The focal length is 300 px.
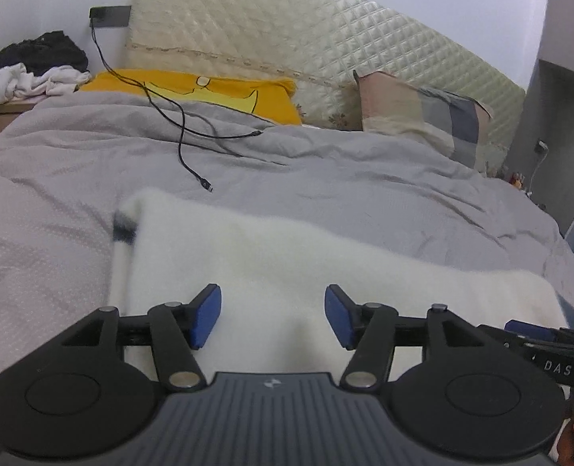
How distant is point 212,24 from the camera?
80.8cm

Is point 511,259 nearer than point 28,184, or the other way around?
point 28,184

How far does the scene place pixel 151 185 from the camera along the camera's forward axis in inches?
16.19

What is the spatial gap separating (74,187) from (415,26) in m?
1.224

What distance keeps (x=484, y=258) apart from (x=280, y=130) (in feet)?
1.711

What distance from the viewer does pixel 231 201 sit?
0.448 meters

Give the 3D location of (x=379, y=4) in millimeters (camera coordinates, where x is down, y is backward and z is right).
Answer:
(-855, -845, 358)

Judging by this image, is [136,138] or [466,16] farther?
[466,16]

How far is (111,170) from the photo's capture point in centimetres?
39.7

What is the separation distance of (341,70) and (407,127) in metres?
0.323

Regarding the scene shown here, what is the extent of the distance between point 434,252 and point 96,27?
4.323 feet

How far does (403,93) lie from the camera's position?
92.1cm

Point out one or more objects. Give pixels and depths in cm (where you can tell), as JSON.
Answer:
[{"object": "black cable", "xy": [182, 131]}, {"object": "patchwork pillow", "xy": [422, 115], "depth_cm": 94.2}, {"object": "yellow pillow", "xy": [202, 91], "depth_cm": 73.4}, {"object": "grey duvet", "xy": [314, 170], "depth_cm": 60.5}, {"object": "white garment", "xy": [274, 258]}, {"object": "quilted headboard", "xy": [274, 23], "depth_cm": 84.4}]

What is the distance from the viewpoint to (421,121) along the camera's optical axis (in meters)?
0.938

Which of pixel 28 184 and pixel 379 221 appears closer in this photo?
pixel 28 184

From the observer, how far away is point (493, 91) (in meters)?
1.045

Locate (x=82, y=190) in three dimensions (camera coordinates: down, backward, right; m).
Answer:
(-0.056, -0.337, -0.278)

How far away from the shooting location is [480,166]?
3.614 feet
